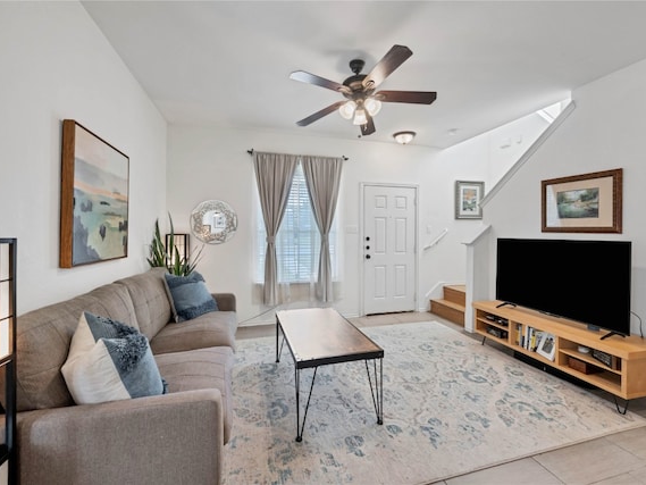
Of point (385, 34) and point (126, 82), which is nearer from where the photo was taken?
point (385, 34)

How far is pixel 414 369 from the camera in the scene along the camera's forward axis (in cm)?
279

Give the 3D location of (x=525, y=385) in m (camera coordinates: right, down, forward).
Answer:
(1.65, 1.16, 2.47)

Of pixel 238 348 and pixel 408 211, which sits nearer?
pixel 238 348

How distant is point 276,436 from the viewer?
6.18ft

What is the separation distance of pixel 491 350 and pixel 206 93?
3930 millimetres

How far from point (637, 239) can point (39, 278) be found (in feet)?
13.1

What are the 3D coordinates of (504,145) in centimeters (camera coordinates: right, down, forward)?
(306, -163, 512)

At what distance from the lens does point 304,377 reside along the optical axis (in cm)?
264

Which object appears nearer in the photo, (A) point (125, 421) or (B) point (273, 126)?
(A) point (125, 421)

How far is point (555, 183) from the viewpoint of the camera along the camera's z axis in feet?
9.73

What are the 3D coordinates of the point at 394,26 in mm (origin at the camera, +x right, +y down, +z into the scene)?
(477, -1430, 2033)

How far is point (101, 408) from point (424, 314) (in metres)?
4.30

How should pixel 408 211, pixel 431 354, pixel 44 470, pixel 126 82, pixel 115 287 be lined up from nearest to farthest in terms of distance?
1. pixel 44 470
2. pixel 115 287
3. pixel 126 82
4. pixel 431 354
5. pixel 408 211

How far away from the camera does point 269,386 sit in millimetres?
2496

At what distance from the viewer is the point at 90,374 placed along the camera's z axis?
1197mm

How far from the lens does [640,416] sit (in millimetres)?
2069

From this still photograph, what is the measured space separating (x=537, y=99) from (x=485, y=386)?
2885 millimetres

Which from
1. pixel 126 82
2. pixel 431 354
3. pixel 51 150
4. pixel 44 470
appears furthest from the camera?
pixel 431 354

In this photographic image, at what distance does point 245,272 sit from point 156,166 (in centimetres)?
164

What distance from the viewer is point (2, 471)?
3.45 feet

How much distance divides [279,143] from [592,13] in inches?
128

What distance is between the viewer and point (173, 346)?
7.09 feet
